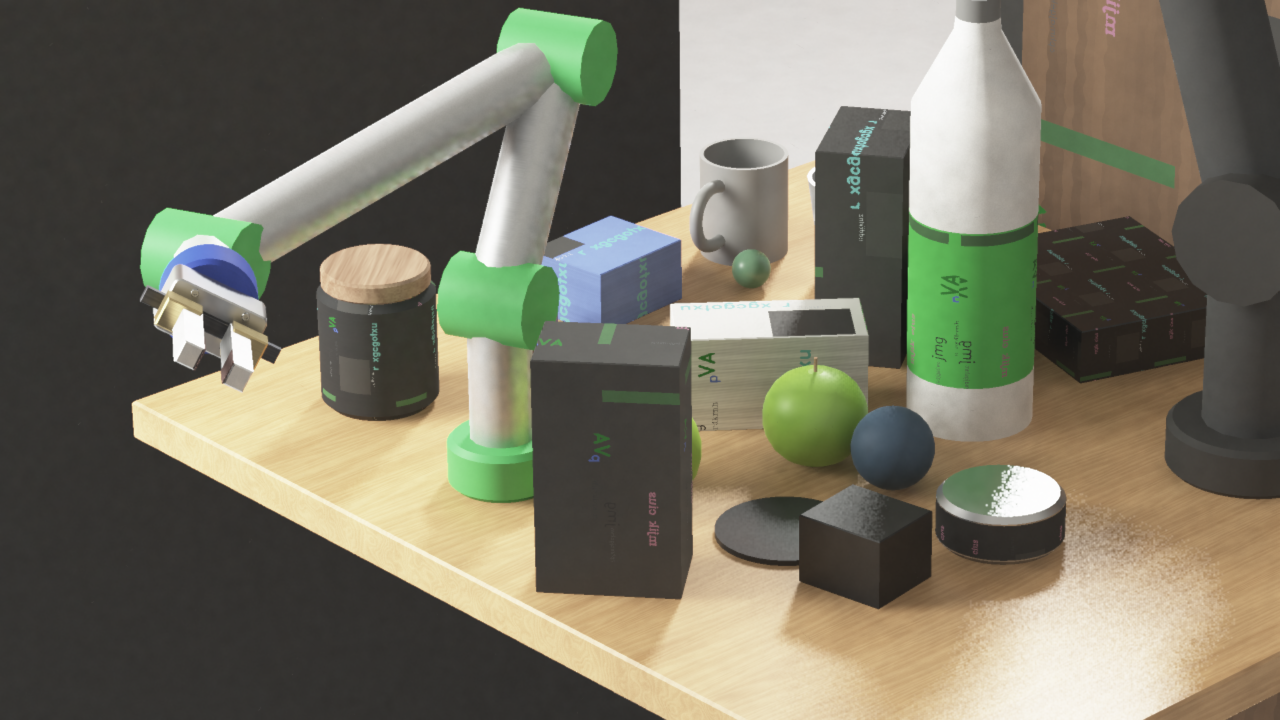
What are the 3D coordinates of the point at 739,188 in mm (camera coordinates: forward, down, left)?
(3142, -129, -75)

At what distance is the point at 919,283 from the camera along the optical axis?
2.857 meters

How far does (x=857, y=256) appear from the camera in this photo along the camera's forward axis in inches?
116.76

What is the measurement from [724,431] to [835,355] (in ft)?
0.310

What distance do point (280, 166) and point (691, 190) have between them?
1.860 m

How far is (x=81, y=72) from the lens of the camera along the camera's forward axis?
10.175ft

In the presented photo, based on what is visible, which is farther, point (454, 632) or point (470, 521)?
point (454, 632)

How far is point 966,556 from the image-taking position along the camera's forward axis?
271.5cm

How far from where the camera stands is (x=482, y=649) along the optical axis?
3.578m

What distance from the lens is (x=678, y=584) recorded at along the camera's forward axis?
2.670 meters

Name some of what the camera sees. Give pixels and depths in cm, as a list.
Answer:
- mug (741, 200): 314.6 cm
- bottle (973, 234): 281.9 cm

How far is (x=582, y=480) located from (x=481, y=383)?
166mm

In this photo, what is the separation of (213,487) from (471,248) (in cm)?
29.9

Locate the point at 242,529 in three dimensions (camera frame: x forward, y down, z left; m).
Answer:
(3.349, 0.136, 0.318)

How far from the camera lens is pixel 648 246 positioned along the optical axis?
10.110 ft

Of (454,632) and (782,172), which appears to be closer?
(782,172)

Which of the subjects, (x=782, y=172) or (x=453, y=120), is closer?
(x=453, y=120)

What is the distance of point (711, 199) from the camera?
3.158 m
